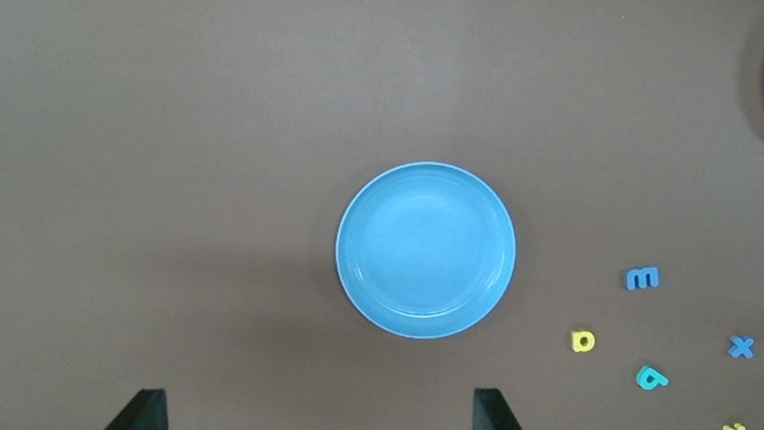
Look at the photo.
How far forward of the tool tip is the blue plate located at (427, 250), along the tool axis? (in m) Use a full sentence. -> The forward distance from the fingertips along the approach axis to the blue plate located at (427, 250) is 0.426m.
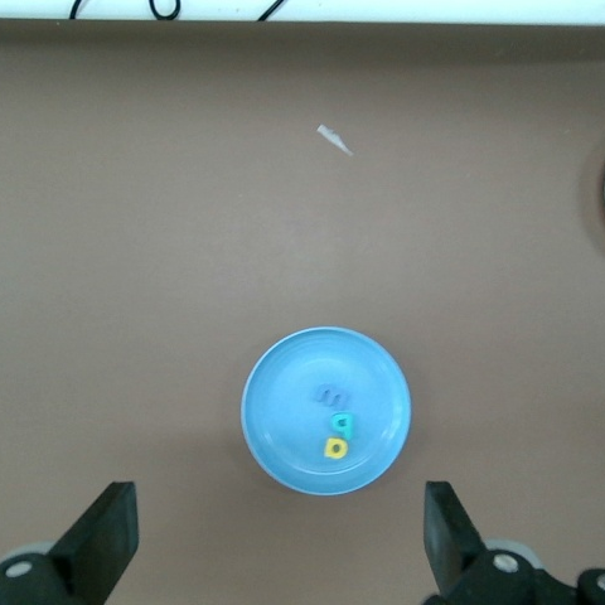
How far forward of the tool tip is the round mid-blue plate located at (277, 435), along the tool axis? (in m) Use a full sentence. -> The forward distance from the fingertips along the approach axis to the round mid-blue plate located at (277, 435) is 0.414m.
